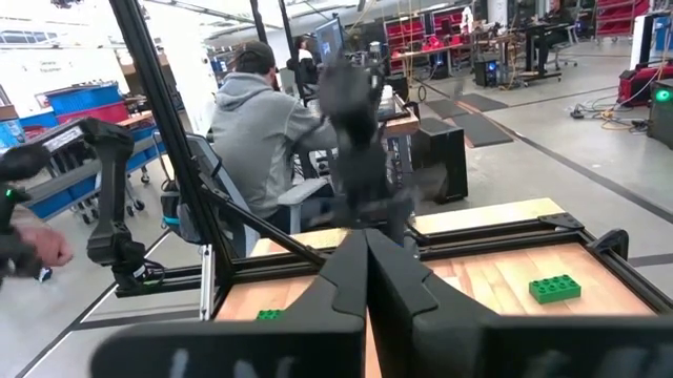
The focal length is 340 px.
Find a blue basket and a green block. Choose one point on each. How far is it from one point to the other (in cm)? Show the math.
Blue basket: pixel (78, 100), depth: about 334.1 cm
Green block: pixel (554, 289), depth: about 52.6 cm
Difference across the image: about 306.4 cm
Depth difference = 334.1 - 52.6 = 281.5 cm
Straight-line distance = sqrt(difference across the image^2 + depth difference^2) = sqrt(306.4^2 + 281.5^2) = 416.1 cm
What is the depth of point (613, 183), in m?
2.37
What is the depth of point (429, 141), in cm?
241.5
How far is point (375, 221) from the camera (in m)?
0.41
